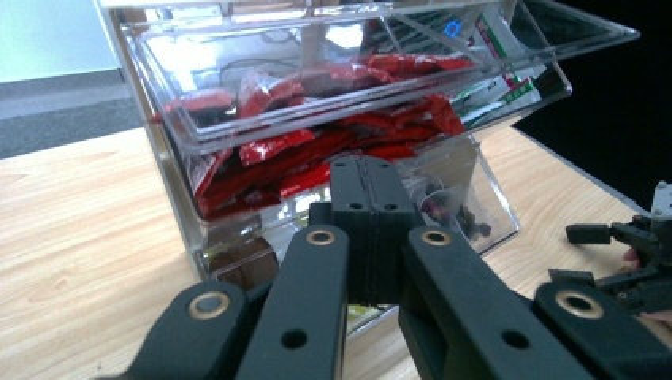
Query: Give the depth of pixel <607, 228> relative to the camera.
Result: 38.8 cm.
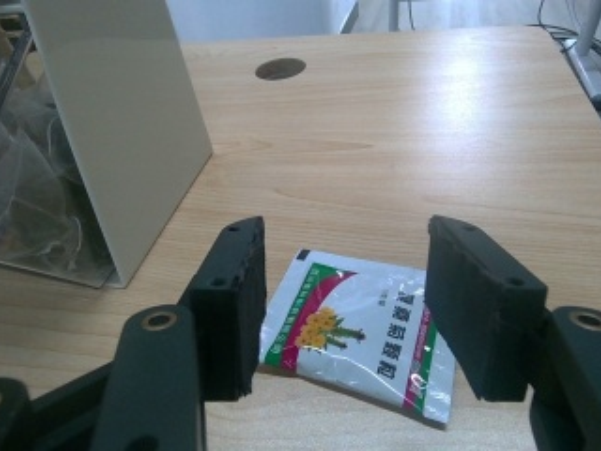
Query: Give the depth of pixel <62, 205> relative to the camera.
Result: 18.6 cm.
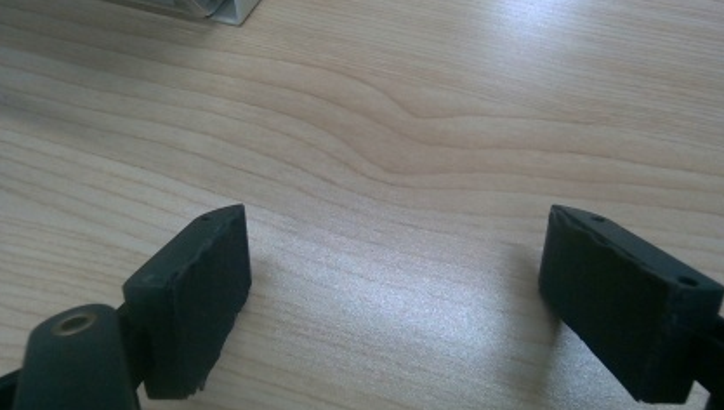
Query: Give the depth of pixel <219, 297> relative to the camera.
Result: 7.5 cm.
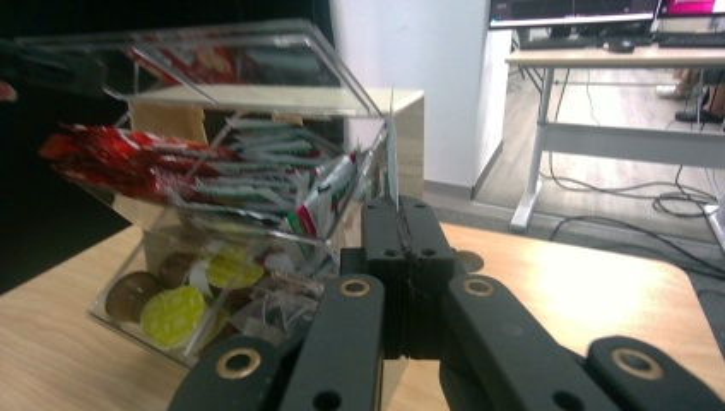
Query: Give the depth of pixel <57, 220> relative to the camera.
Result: 105.9 cm.
